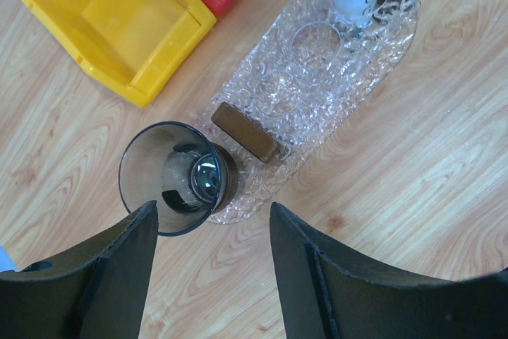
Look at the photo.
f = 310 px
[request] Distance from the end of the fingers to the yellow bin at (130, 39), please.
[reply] 29.2 centimetres
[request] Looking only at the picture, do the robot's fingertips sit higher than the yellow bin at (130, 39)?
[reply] no
